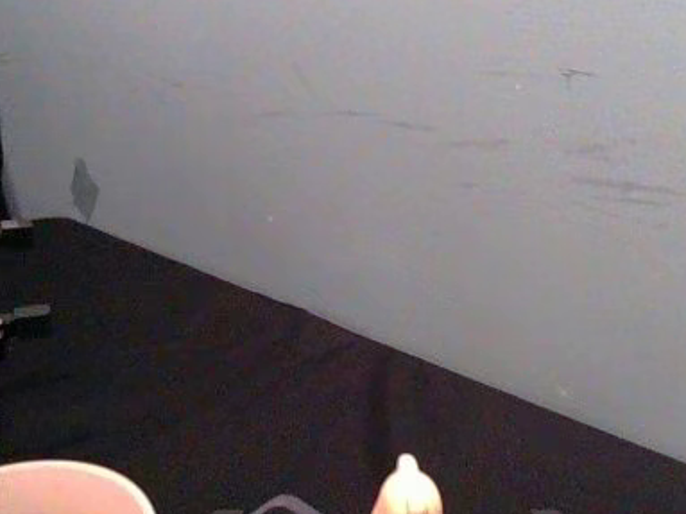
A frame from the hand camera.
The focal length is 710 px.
Operator: How far back from the lens is point <124, 282> (millimetres)? Just the number.
Robot: 700
Operator: How far back from the lens is point <332, 351> (millimetres)? Just the number.
Robot: 548
Operator: How far back from the lens is point <260, 251> (millimetres)? Just the number.
Robot: 652
Operator: How far back from the lens is point <63, 169> (millimetres)? Just the number.
Robot: 872
Operator: How far back from the lens is point <153, 190> (millimetres)? Just the number.
Robot: 746
